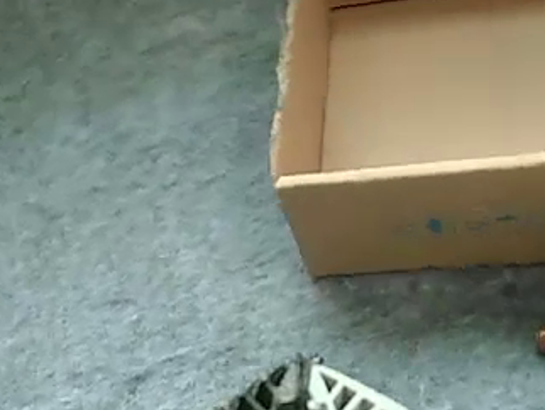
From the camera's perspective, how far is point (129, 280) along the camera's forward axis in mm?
288

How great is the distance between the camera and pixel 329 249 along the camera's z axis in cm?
25.0

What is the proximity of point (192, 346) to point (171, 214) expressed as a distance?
0.062 m

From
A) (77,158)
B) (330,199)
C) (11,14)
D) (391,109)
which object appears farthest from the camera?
(11,14)

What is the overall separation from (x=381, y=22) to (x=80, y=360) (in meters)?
0.188

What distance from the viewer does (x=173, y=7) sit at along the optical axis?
389 mm

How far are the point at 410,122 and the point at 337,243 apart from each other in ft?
0.245

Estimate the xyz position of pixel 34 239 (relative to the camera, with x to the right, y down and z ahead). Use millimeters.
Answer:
(-93, 14, 315)

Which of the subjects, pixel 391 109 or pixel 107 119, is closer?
pixel 391 109

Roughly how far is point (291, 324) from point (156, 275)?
0.059 metres

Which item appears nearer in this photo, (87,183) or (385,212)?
(385,212)

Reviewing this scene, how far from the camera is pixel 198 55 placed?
1.185ft

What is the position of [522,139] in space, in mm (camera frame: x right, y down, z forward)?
(92, -24, 276)

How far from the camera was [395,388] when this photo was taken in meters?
0.231

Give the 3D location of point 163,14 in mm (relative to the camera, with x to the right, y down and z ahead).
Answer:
(-52, -92, 388)

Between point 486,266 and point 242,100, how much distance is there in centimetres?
13.5

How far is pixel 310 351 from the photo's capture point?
0.247 meters

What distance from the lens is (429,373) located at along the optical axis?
9.09 inches

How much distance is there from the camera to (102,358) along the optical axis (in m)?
0.270

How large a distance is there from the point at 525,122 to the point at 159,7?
19.7 centimetres

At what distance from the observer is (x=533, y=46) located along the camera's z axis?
0.305 metres

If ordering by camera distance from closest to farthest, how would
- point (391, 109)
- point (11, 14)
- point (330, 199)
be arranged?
1. point (330, 199)
2. point (391, 109)
3. point (11, 14)
